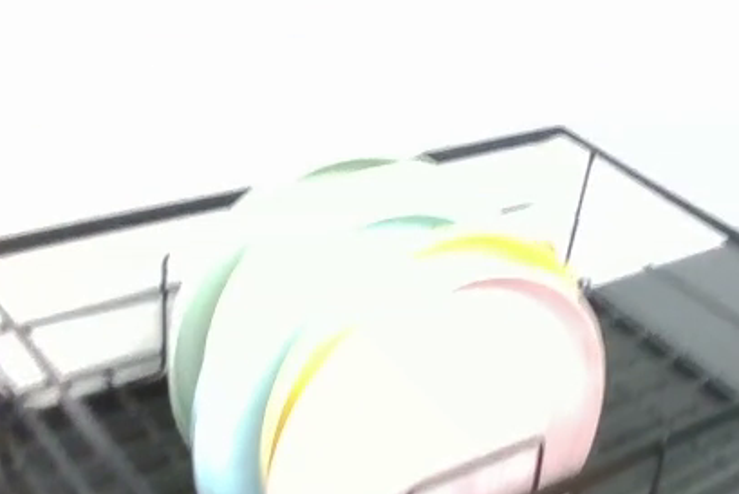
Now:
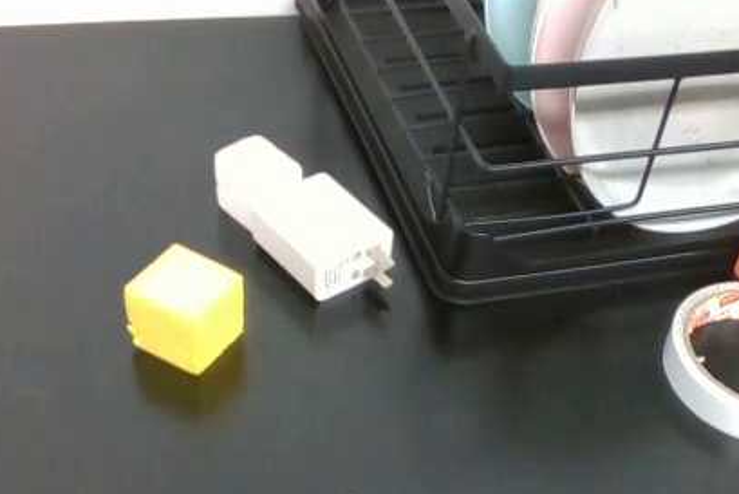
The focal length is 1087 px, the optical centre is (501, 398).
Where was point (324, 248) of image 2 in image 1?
out of view
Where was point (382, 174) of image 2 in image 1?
out of view
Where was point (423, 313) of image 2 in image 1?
out of view
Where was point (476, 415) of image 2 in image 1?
out of view
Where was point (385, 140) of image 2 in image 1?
out of view
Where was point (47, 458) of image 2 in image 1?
out of view
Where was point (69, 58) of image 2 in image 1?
out of view
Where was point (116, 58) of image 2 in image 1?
out of view
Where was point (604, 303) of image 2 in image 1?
out of view
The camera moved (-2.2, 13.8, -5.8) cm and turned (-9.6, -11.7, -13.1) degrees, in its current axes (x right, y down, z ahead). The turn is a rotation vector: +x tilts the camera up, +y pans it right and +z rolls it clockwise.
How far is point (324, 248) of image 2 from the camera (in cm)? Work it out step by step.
Same point in image 1: out of view, so can't triangulate
Depth ≈ 52.7 cm
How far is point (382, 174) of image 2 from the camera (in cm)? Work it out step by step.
Same point in image 1: out of view, so can't triangulate
Depth ≈ 60.9 cm
